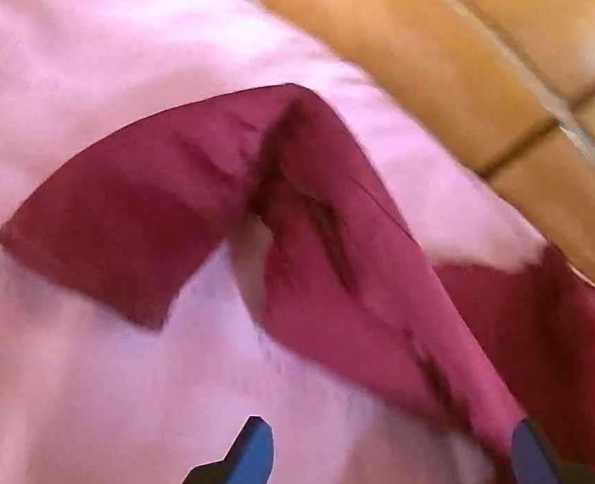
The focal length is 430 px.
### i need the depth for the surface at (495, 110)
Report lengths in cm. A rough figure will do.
Depth: 49 cm.

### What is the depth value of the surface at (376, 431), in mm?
I'd estimate 211 mm.

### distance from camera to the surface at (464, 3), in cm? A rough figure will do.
The surface at (464, 3) sits about 41 cm away.

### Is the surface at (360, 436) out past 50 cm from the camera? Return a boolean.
False

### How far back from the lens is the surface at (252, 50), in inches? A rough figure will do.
14 in or so.

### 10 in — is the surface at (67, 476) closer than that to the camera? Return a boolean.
True

